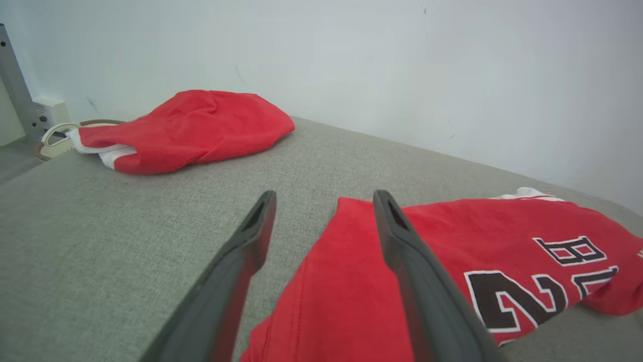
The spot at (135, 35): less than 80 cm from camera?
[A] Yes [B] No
[A] Yes

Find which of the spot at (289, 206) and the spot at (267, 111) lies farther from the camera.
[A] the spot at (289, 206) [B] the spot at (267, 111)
[B] the spot at (267, 111)

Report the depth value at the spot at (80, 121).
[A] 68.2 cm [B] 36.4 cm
[A] 68.2 cm

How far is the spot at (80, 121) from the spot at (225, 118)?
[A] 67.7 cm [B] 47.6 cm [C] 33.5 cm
[A] 67.7 cm

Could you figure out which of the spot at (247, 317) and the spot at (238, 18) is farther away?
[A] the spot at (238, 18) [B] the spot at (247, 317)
[A] the spot at (238, 18)

